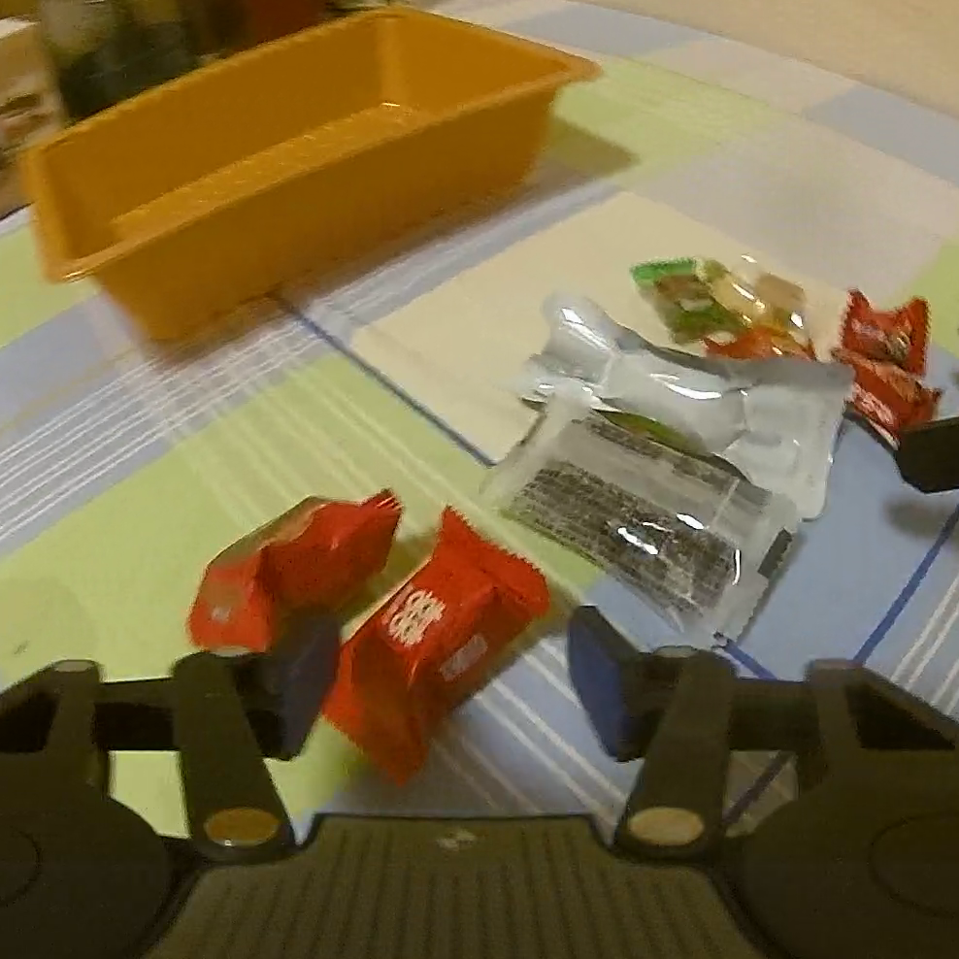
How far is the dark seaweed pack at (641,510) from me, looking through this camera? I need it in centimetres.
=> Roughly 19.9 cm.
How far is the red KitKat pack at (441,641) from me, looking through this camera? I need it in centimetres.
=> Roughly 17.1 cm.
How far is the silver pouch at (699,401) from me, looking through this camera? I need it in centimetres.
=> Roughly 22.5 cm.
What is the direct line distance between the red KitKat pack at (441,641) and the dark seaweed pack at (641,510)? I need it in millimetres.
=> Roughly 68 mm.
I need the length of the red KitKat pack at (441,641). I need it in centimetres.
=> Roughly 6.3 cm.
